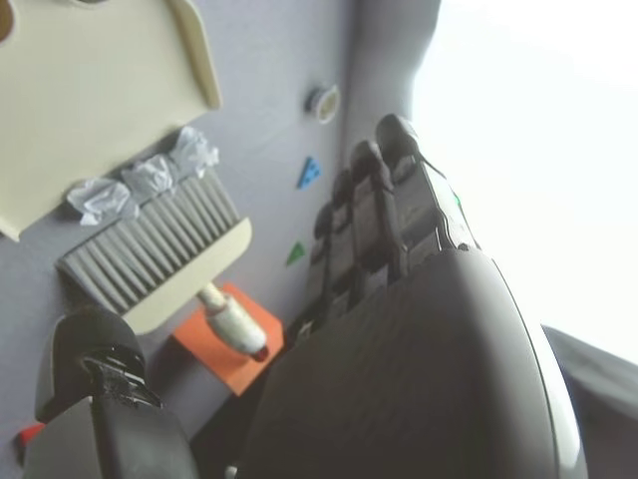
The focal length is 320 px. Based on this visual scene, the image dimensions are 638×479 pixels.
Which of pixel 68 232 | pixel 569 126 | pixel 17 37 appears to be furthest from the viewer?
pixel 569 126

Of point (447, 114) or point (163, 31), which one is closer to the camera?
point (163, 31)

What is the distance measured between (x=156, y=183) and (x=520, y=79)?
1.201 feet

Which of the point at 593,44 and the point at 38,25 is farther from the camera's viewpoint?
the point at 593,44

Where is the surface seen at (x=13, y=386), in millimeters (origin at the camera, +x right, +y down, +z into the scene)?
(-271, 115, 262)

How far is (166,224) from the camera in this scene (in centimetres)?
28.0

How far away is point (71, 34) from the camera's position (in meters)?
0.167

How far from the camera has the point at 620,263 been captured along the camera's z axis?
0.435 meters

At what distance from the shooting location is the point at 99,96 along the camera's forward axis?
196 millimetres

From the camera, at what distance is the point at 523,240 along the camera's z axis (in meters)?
0.479

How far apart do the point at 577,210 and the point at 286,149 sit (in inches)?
14.79

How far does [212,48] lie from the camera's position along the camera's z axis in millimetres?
241

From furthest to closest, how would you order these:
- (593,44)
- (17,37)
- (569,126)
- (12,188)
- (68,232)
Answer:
(569,126) → (593,44) → (68,232) → (12,188) → (17,37)

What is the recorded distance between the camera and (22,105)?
0.549ft

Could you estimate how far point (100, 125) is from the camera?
207 millimetres

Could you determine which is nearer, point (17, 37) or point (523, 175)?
point (17, 37)

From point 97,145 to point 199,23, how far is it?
0.344ft

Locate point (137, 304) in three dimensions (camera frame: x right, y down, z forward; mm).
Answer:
(-170, 48, 274)

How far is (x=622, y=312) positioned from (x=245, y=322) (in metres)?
0.555

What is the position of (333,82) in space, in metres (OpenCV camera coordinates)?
(-0.005, -0.199, 0.388)

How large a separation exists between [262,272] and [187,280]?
8.48 inches

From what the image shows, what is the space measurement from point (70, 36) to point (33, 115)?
47 mm

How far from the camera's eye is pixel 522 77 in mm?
335
